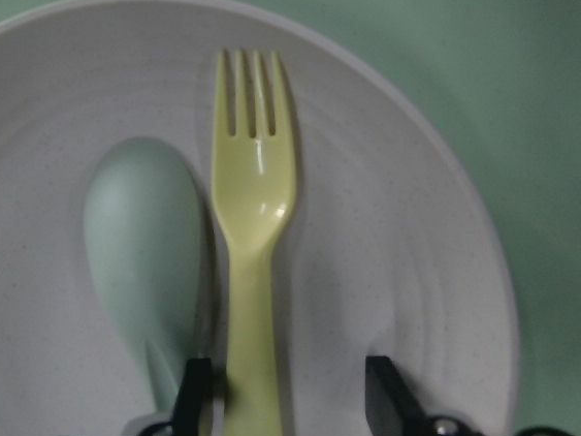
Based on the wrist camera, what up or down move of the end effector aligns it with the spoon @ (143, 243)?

up 5 centimetres

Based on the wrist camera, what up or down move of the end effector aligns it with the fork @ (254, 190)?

up 7 centimetres

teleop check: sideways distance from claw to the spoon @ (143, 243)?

left 4 centimetres

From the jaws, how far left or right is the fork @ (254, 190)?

left 1 centimetre

